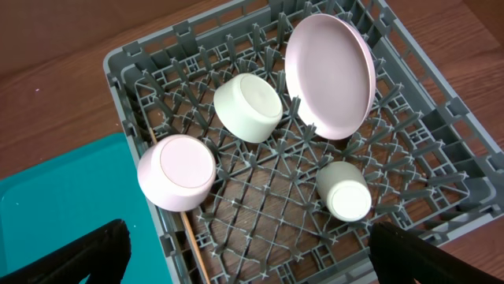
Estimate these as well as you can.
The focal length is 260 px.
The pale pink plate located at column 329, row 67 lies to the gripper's right.
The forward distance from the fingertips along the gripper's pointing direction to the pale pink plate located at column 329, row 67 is 0.321 metres.
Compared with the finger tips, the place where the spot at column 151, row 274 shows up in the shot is lower.
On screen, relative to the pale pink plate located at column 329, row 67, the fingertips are lower.
